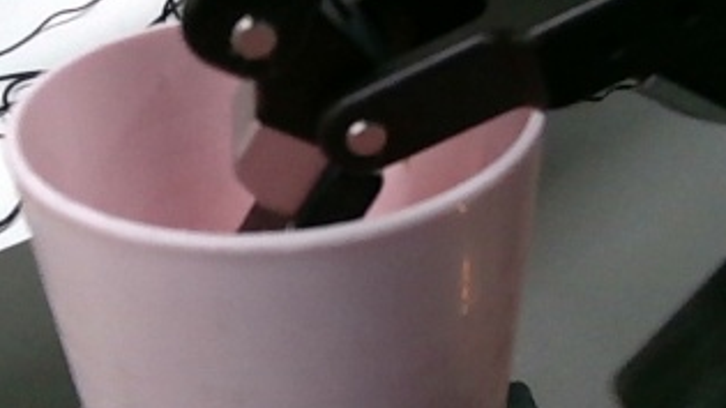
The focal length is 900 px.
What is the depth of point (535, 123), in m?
0.104
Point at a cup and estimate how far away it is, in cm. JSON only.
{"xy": [296, 393], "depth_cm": 9.1}
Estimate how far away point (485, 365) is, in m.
0.106
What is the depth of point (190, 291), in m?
0.085
